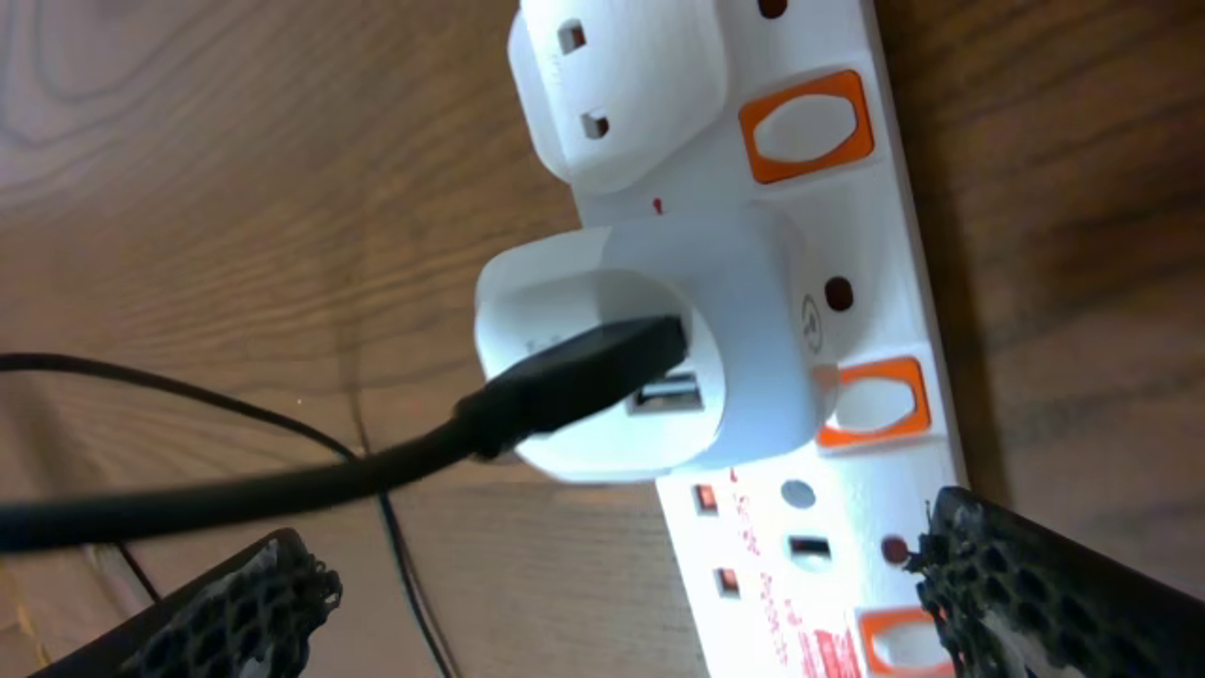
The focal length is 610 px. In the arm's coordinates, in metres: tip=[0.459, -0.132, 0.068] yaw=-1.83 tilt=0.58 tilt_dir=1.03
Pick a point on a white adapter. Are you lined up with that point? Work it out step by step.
White adapter: at (605, 138)
Spot straight below the gripper: (754, 405)
Gap right in the image ≈ -0.026 m
Gap up in the image ≈ 0.064 m
Image right, in the arm's axes = (cos(yaw), sin(yaw)) = (cos(-1.83), sin(-1.83)) = (-0.256, -0.967)
Image up, in the arm's axes = (-sin(yaw), cos(yaw)) = (0.967, -0.256)
Move = gap right × image right + gap up × image up = -0.026 × (-0.256, -0.967) + 0.064 × (0.967, -0.256) = (0.069, 0.009) m
Target = tip + move = (0.459, -0.132) + (0.069, 0.009) = (0.528, -0.123) m
Length of the move = √(0.069² + 0.009²) = 0.070 m
Lined up (within 0.02 m)? 0.070 ≥ 0.02, so no
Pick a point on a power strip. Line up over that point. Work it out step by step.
Power strip: at (797, 526)
Spot straight below the gripper: (754, 405)
Gap right in the image ≈ 0.019 m
Gap up in the image ≈ -0.016 m
Image right, in the arm's axes = (cos(yaw), sin(yaw)) = (cos(-1.83), sin(-1.83)) = (-0.256, -0.967)
Image up, in the arm's axes = (-sin(yaw), cos(yaw)) = (0.967, -0.256)
Move = gap right × image right + gap up × image up = 0.019 × (-0.256, -0.967) + (-0.016) × (0.967, -0.256) = (-0.020, -0.014) m
Target = tip + move = (0.459, -0.132) + (-0.020, -0.014) = (0.439, -0.146) m
Length of the move = √((-0.020)² + (-0.014)²) = 0.024 m
Lined up before moving (within 0.02 m)? 0.024 ≥ 0.02, so no
